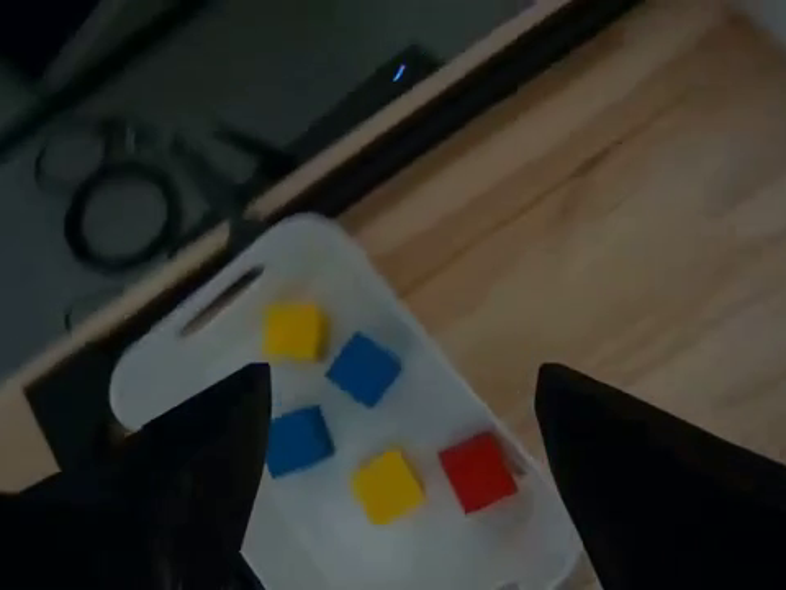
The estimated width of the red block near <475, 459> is 3 cm.
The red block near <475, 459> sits 27 cm from the camera.
